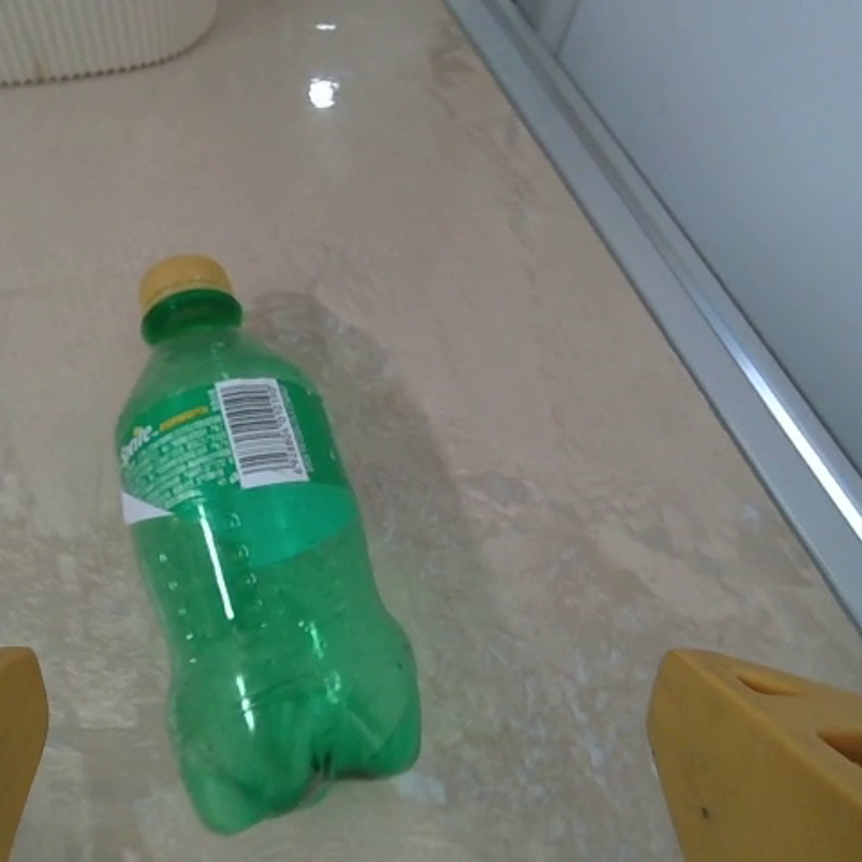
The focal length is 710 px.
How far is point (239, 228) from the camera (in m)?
0.290
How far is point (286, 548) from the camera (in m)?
0.166
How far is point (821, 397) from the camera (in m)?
0.335
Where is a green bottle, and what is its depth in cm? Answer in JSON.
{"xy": [293, 695], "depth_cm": 15.3}
